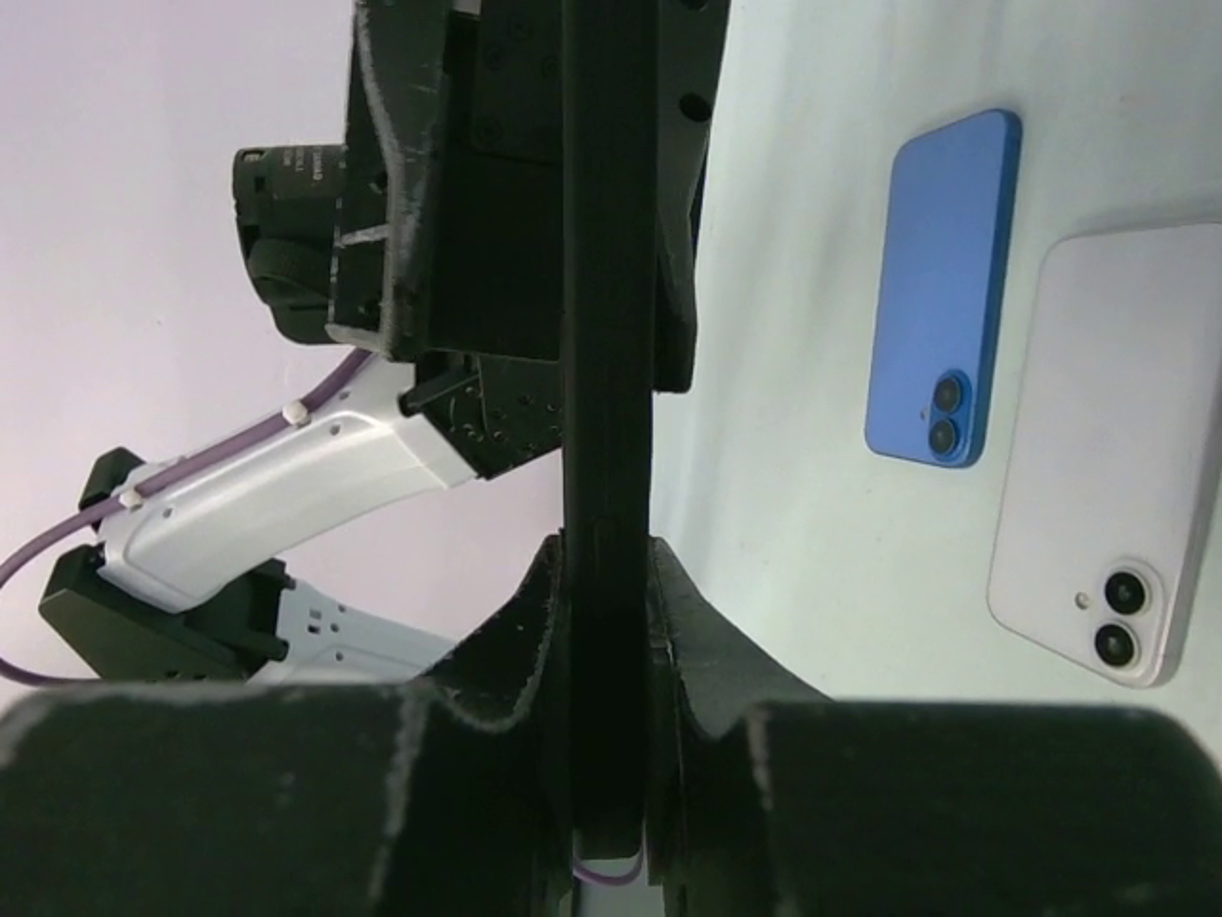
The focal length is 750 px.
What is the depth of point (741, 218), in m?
0.516
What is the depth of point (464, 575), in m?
0.881
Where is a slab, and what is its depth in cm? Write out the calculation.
Position in the image: (610, 287)
Endpoints: (563, 429), (649, 429)
Span in the image = 649 − 563 = 86 px
Physical span ≈ 1.1 cm
Distance from the camera = focal length × physical span / span in the image = 750 × 1.1 / 86 = 9.6 cm
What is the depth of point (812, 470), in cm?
42.5
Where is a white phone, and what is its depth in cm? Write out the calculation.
Position in the image: (1106, 449)
Endpoints: (1080, 664), (1152, 228)
Span in the image = √((1152 − 1080)² + (664 − 228)²) = 442 px
Physical span ≈ 14.7 cm
Distance from the camera = focal length × physical span / span in the image = 750 × 14.7 / 442 = 24.9 cm
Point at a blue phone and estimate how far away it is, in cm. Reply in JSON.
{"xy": [944, 287], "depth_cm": 32.1}
